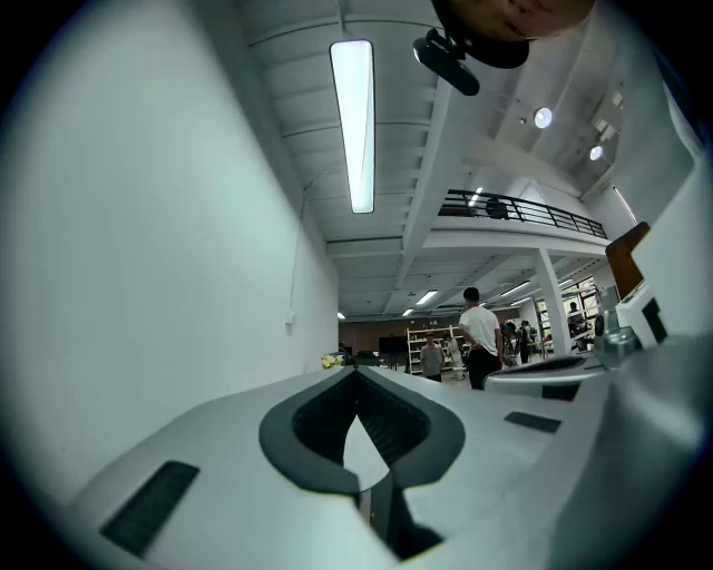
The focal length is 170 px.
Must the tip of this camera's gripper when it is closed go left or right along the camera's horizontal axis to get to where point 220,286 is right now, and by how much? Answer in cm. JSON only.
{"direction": "left", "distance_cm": 51.5}

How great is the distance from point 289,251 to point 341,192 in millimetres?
874

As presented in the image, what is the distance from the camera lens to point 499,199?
2.649m

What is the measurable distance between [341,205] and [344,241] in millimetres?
695

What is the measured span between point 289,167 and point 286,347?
135.5 centimetres

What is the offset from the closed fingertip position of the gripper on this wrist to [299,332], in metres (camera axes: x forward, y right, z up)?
(1.161, -0.453, -0.328)

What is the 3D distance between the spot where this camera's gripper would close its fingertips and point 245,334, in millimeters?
760

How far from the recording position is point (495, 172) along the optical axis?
223.2 cm

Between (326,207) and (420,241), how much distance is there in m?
1.218

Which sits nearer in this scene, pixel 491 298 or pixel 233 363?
pixel 233 363

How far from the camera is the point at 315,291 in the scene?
181.8 cm

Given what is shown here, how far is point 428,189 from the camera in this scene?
1285 millimetres

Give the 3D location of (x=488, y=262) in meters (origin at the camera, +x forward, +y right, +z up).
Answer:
(3.133, 2.939, 0.492)

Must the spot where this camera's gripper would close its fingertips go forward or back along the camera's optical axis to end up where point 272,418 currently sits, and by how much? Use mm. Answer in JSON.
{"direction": "back", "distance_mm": 63}

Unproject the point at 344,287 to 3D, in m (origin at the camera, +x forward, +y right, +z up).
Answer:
(3.828, -0.240, -0.078)

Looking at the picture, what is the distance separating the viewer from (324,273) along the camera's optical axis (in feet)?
7.372

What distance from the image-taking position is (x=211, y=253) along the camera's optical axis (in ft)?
1.606

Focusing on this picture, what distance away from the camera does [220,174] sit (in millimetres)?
485

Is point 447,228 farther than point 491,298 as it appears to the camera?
No

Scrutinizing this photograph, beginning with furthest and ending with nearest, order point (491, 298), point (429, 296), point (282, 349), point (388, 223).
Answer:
1. point (491, 298)
2. point (429, 296)
3. point (388, 223)
4. point (282, 349)

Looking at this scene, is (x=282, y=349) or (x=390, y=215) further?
(x=390, y=215)

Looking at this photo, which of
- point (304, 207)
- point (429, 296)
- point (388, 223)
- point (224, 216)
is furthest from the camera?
point (429, 296)

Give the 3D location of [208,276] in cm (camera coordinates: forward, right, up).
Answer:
(48.0, -51.2, 2.7)

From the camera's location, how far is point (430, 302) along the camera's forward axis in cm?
455.8

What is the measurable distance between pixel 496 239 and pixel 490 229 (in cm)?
17.8

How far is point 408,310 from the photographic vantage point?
489.9cm

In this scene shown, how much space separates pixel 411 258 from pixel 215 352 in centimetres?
251.5
